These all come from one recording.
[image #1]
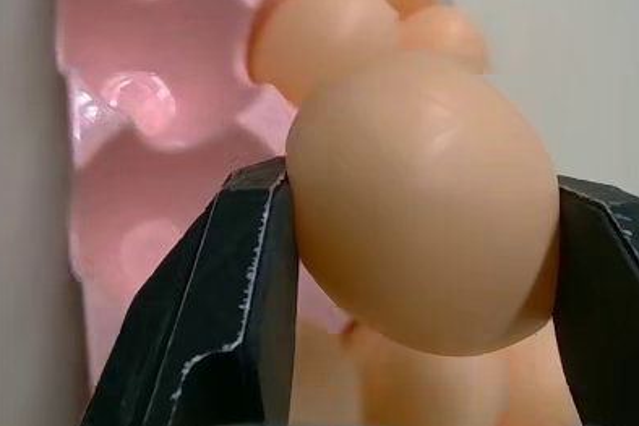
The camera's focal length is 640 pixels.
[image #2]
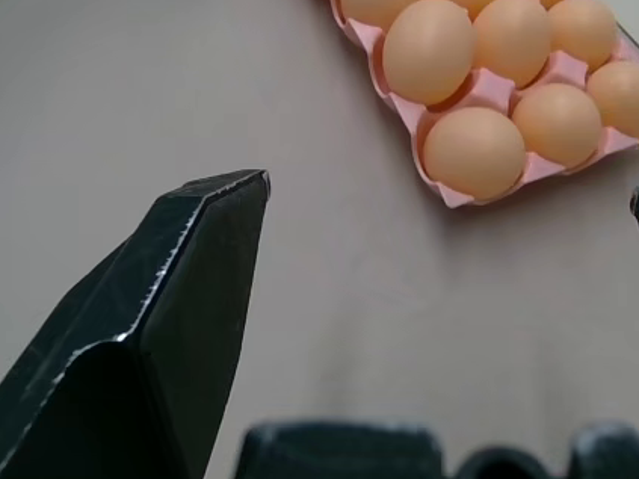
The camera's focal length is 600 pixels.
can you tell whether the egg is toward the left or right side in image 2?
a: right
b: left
a
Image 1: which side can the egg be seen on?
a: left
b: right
b
